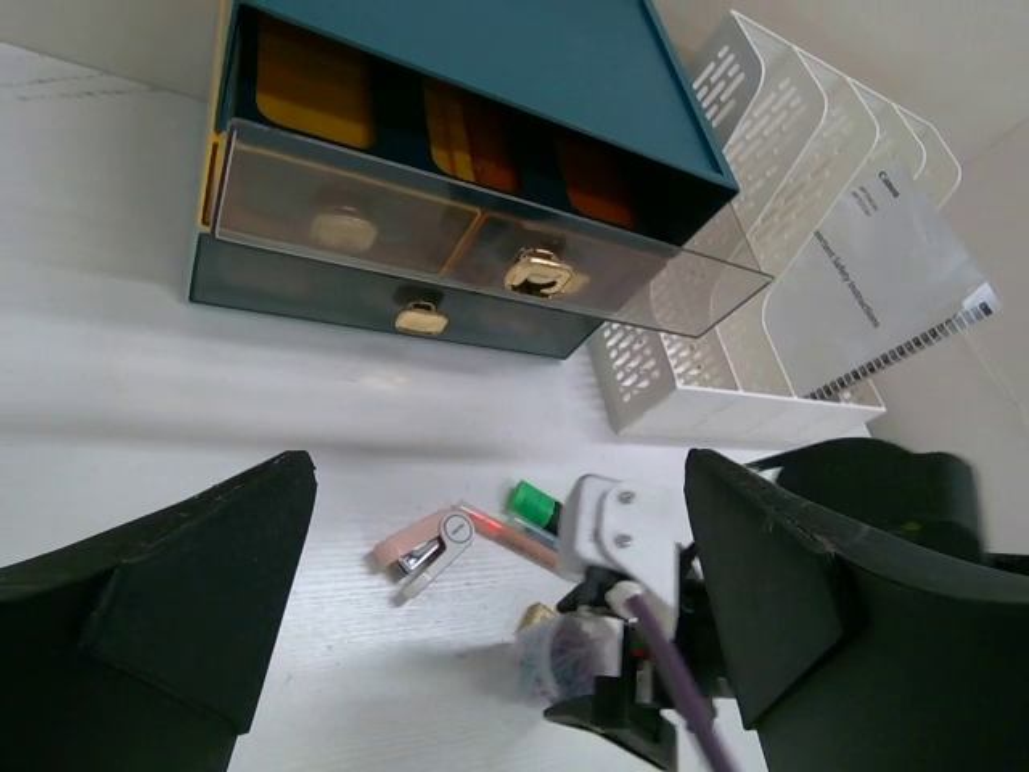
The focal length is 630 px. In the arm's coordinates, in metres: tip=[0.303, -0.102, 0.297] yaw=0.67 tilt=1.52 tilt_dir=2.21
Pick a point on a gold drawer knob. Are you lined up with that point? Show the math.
Gold drawer knob: at (420, 320)
Going straight down, the gripper lands at: (268, 688)
Gap right in the image ≈ 0.050 m
Gap up in the image ≈ 0.259 m
Image right, in the arm's axes = (cos(yaw), sin(yaw)) = (cos(0.67), sin(0.67)) = (0.784, 0.621)
Image up, in the arm's axes = (-sin(yaw), cos(yaw)) = (-0.621, 0.784)
Move = gap right × image right + gap up × image up = 0.050 × (0.784, 0.621) + 0.259 × (-0.621, 0.784) = (-0.122, 0.234) m
Goal = tip + move = (0.303, -0.102) + (-0.122, 0.234) = (0.181, 0.132) m
Distance to move = √((-0.122)² + 0.234²) = 0.264 m
Lined up (within 0.02 m)? 0.264 ≥ 0.02, so no
